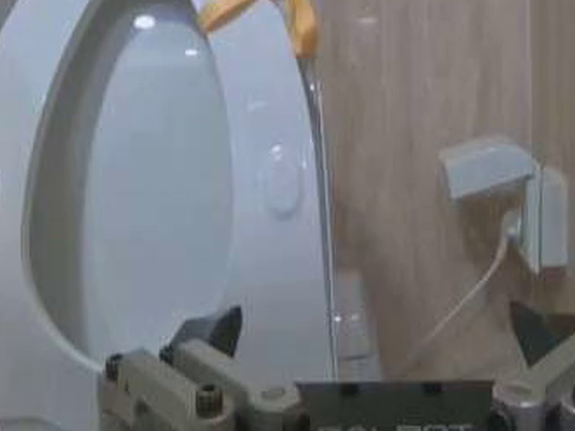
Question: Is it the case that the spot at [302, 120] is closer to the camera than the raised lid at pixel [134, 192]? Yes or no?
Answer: Yes.

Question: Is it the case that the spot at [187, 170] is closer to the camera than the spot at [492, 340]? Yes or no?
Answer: Yes.

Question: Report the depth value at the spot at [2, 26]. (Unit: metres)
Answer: About 0.564 m.

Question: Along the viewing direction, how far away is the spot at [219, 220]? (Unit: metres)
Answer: About 0.564 m.

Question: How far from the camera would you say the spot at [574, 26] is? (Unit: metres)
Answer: About 0.589 m.

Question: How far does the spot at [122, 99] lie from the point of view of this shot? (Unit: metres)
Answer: About 0.581 m.

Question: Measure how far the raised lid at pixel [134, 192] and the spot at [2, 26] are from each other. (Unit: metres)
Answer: About 0.171 m.

